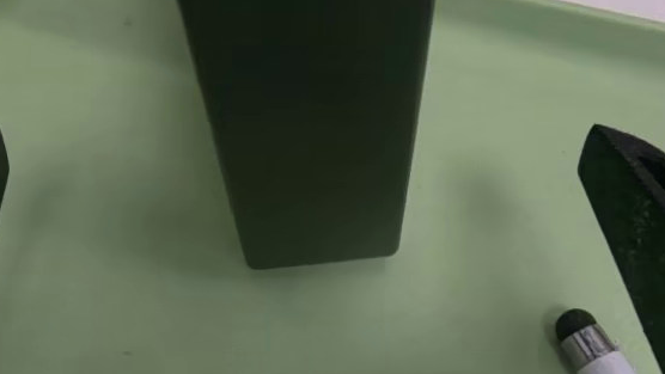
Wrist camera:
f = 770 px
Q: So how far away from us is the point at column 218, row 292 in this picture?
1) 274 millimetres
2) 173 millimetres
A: 2
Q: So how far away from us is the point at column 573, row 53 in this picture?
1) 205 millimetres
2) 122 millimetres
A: 1
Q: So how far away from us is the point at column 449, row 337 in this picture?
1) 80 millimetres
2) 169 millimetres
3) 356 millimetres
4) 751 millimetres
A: 2
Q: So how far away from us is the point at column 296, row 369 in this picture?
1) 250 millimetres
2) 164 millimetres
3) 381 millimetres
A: 2
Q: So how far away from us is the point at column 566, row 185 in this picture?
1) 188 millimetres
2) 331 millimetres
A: 1
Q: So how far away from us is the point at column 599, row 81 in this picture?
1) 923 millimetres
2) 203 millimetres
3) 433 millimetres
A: 2
